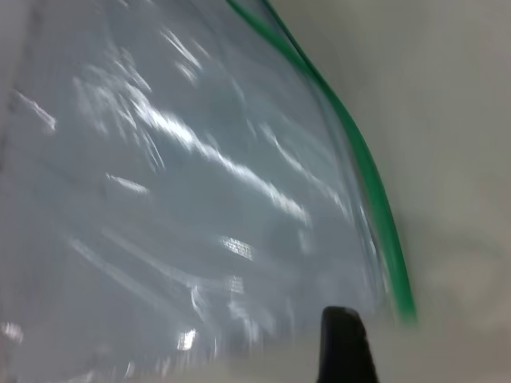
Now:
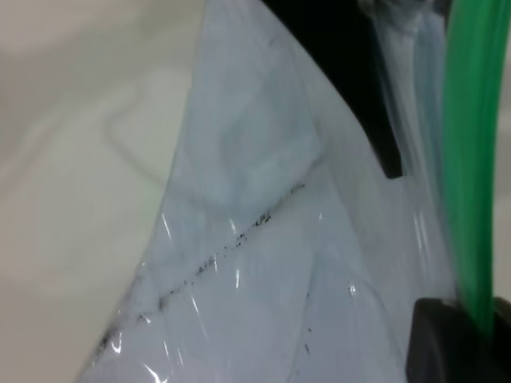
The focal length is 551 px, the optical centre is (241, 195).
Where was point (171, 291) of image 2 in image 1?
[7, 139]
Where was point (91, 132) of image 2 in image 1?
out of view
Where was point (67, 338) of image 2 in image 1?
out of view
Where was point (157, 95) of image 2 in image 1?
out of view
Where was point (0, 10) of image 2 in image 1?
out of view
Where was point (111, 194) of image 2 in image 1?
out of view
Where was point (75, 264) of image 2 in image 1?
out of view
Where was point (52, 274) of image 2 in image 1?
out of view
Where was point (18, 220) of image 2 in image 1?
out of view
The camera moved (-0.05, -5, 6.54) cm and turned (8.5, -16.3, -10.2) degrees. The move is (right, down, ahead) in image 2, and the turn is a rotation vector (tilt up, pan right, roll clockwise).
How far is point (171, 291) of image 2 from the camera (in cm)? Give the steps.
In image 1: (7, 139)
Lens distortion: small
Without the rotation = (7, 139) rotated by (-8.5, 16.3, 10.2) degrees = (182, 198)
Parallax in y = 198 − 291 = -93 px
Pixels from centre = 198 − 195 = 3 px
Depth = (focal length × move down − pixels from centre × move ahead) / parallax = (551 × (-5) − 3 × 6.54) / (-93) = (-2755 − 19.62) / (-93) = -2774.62 / (-93) = 29.8 cm
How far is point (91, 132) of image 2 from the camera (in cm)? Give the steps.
In image 1: out of view, so can't triangulate
Depth by eye ≈ 34.0 cm
